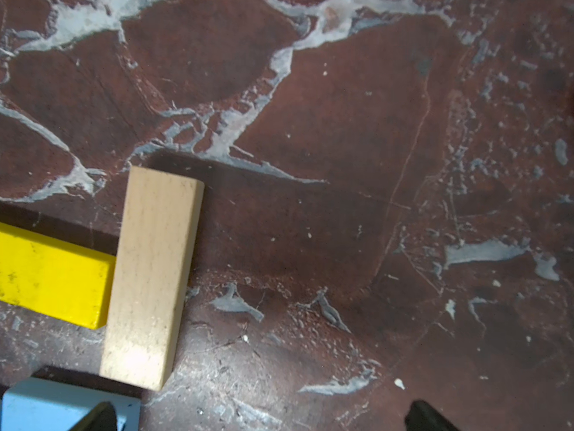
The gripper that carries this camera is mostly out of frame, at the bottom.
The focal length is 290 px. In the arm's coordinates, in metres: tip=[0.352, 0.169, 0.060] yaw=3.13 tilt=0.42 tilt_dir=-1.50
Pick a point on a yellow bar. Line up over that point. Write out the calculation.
Yellow bar: pixel (3, 262)
Where the gripper would land: (265, 354)
Offset right in the picture ~ -0.119 m
Offset up in the picture ~ 0.043 m
Picture right, in the arm's axes = (cos(yaw), sin(yaw)) = (cos(3.13), sin(3.13)) = (-1.000, 0.012)
Picture up, in the arm's axes = (-sin(yaw), cos(yaw)) = (-0.012, -1.000)
Move = offset right * picture right + offset up * picture up = -0.119 * (-1.000, 0.012) + 0.043 * (-0.012, -1.000) = (0.118, -0.044) m
New position = tip + move = (0.352, 0.169) + (0.118, -0.044) = (0.470, 0.125) m
Length of the move = sqrt(0.118**2 + (-0.044)**2) = 0.126 m
Lined up to begin with (within 0.02 m)? 0.126 >= 0.02, so no
